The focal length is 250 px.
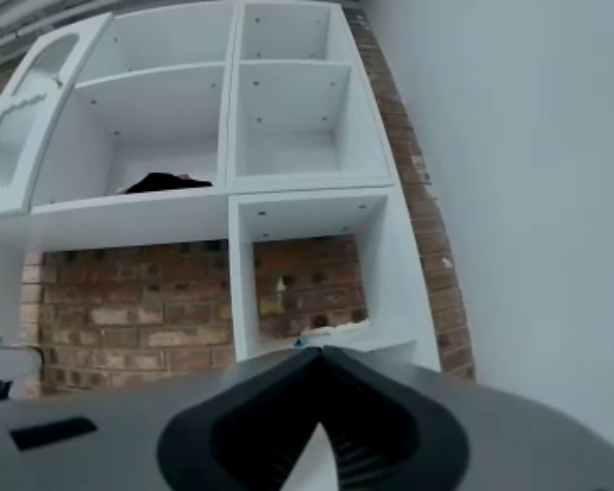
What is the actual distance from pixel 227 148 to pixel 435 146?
65.1 cm

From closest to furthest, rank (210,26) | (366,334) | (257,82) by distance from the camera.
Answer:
(366,334)
(257,82)
(210,26)

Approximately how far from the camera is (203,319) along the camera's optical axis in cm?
61.8

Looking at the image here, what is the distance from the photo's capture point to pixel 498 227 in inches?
20.62

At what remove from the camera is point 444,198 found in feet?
2.378

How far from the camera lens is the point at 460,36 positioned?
0.493 m

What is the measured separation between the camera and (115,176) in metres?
0.622

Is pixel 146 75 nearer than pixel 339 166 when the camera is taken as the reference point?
Yes

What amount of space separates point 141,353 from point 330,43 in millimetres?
1023

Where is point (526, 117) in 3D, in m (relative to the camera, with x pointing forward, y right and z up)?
(0.384, 0.456, 0.257)

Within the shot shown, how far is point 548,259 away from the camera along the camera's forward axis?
39.1 cm

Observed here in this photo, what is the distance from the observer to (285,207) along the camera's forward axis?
16.78 inches

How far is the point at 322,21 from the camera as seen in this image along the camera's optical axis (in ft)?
2.017

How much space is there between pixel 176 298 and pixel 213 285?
105 millimetres

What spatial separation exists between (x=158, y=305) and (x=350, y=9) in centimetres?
163.3

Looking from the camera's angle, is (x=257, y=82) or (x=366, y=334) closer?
(x=366, y=334)

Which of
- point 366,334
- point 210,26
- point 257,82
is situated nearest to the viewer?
point 366,334

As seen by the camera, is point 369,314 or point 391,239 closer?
point 391,239

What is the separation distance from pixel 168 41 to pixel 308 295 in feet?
2.919

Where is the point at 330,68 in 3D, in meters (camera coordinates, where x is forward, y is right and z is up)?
(0.502, 0.051, 0.404)

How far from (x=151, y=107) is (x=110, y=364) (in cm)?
67.4

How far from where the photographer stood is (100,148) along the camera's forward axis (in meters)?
0.565

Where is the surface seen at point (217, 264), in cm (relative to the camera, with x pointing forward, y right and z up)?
(65.5, -23.5, -5.3)
